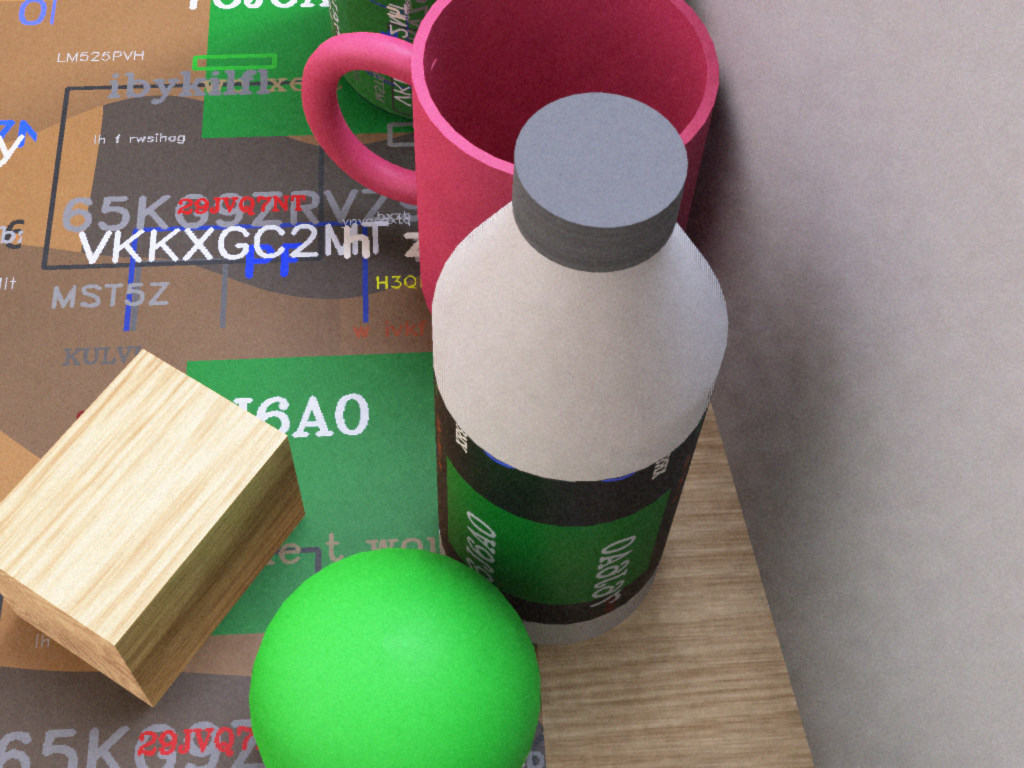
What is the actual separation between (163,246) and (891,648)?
0.250 m

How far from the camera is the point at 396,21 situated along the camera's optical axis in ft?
1.337

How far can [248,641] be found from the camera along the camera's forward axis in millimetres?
357

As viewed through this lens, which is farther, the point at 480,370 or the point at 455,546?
the point at 455,546

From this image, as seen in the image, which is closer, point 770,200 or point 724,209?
point 770,200

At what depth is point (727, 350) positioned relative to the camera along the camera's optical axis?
0.374m

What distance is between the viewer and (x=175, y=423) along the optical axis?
0.338m

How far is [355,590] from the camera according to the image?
11.75 inches

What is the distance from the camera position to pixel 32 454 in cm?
38.3

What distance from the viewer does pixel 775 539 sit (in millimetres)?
352

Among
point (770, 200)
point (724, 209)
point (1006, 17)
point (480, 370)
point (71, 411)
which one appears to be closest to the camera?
point (1006, 17)

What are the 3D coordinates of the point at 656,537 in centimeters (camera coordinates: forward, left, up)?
(32.4, -3.4, -3.6)

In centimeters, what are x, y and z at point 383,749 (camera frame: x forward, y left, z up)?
(28.4, 2.7, -7.6)

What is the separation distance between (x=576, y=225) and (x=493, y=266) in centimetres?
3.1

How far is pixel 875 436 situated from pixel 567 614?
10.0 cm

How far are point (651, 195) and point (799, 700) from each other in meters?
0.169

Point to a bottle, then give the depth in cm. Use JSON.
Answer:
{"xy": [574, 368], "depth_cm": 25.5}

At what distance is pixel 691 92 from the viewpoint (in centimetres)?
36.3
